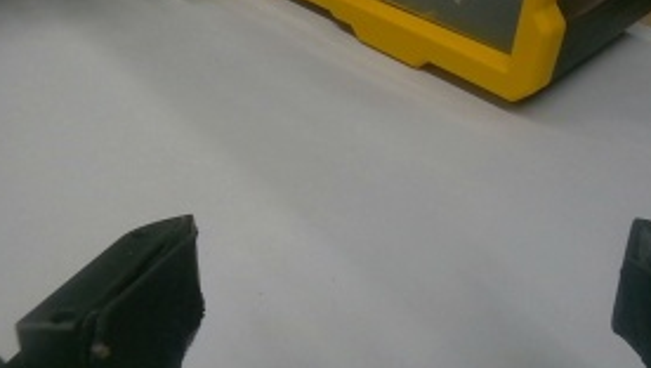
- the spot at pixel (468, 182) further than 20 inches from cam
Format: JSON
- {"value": false}
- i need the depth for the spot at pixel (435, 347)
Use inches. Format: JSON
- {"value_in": 6.8}
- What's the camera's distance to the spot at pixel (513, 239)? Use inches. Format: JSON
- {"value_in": 8.2}
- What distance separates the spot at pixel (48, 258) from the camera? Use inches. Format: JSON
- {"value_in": 8.4}
